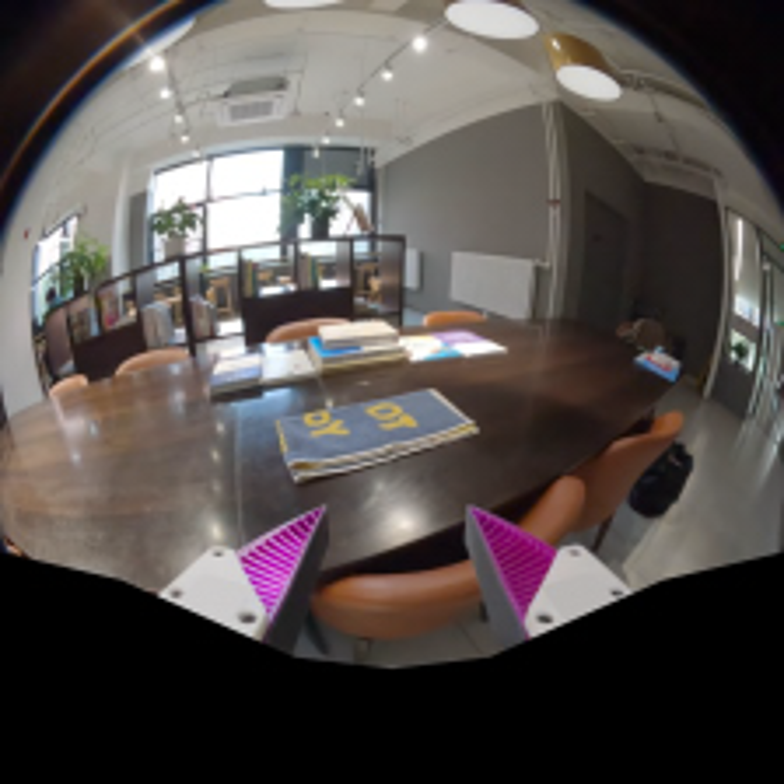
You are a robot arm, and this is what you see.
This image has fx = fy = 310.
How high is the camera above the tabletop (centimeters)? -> roughly 33.6 centimeters
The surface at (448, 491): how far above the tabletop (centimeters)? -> roughly 0.0 centimeters
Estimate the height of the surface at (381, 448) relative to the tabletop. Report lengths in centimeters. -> roughly 1.6 centimeters
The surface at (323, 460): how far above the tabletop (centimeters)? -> roughly 2.0 centimeters
